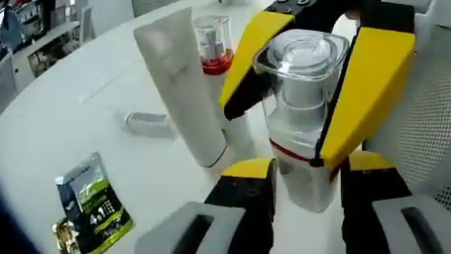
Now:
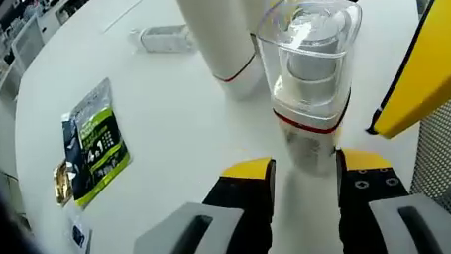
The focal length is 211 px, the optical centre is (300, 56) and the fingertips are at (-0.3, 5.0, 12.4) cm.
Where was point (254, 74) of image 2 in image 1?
[228, 162]
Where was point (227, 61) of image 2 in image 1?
[206, 149]
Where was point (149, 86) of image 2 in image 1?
[139, 165]
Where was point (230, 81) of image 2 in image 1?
[211, 167]
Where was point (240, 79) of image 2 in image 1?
[218, 166]
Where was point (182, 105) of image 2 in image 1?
[172, 183]
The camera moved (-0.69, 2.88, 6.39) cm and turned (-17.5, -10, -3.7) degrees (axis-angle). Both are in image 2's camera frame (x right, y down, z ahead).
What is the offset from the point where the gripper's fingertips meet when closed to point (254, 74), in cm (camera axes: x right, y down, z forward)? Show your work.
Match in image 1: (228, 162)
Lens distortion: too large to triangulate
Depth by eye ≈ 18.2 cm
Right of the camera = (x - centre x) · depth / focal length = (254 - 300) · 18.2 / 211 = -4.0 cm
Down from the camera = (y - centre y) · depth / focal length = (74 - 56) · 18.2 / 211 = 1.6 cm
From the fingertips = (right, down, depth) - fingertips = (-4.0, 1.6, 18.2) - (-0.3, 5.0, 12.4) = (-3.7, -3.4, 5.8) cm
Between the fingers? no
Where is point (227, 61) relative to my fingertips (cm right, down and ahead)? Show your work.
Match in image 1: (206, 149)
Lens distortion: too large to triangulate
Depth by eye ≈ 15.1 cm
Right of the camera ≈ -5.4 cm
Down from the camera ≈ 0.4 cm
From the fingertips = (right, down, depth) - fingertips = (-5.4, 0.4, 15.1) - (-0.3, 5.0, 12.4) = (-5.1, -4.6, 2.7) cm
Between the fingers? no
